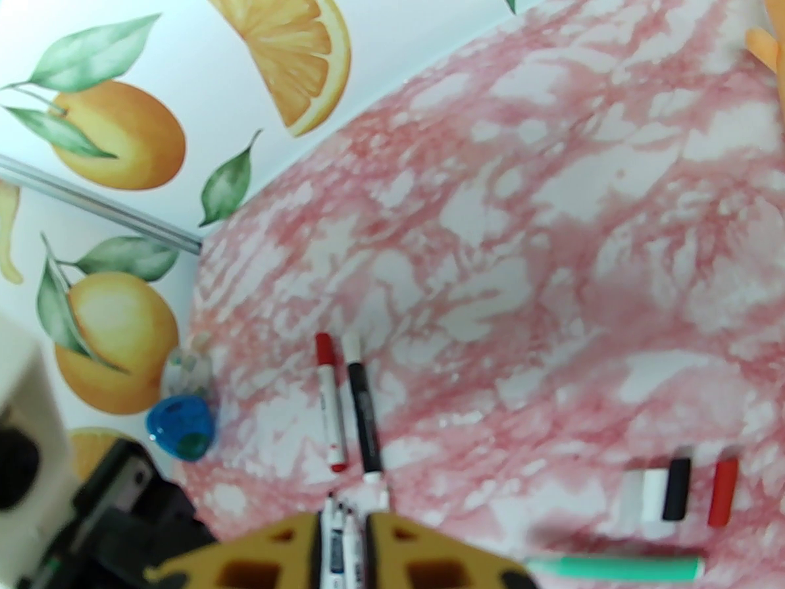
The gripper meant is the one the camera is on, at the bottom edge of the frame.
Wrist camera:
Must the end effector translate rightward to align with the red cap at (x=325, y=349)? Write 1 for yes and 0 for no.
0
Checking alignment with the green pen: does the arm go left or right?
Right
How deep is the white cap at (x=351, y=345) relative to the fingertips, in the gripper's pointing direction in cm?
30.3 centimetres
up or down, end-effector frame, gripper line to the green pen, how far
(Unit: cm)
Down: 13.7 centimetres
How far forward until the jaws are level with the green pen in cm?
4.6 centimetres
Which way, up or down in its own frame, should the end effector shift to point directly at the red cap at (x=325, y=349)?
Down
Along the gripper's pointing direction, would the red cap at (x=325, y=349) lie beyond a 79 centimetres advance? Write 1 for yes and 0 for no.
0
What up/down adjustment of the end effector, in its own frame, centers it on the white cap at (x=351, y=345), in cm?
Down: 13.1 centimetres
